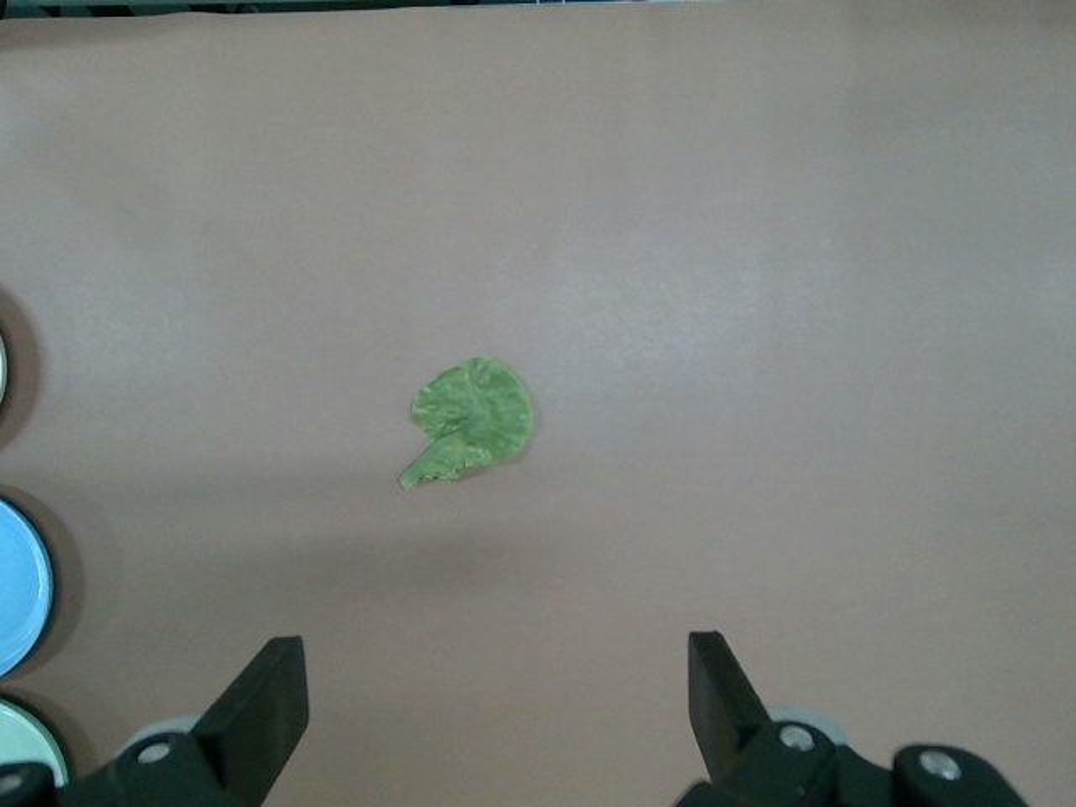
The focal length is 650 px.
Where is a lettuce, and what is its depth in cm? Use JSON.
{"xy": [473, 419], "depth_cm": 62.0}
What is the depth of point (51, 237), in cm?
62.1
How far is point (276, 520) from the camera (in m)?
0.629
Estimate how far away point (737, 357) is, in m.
0.622
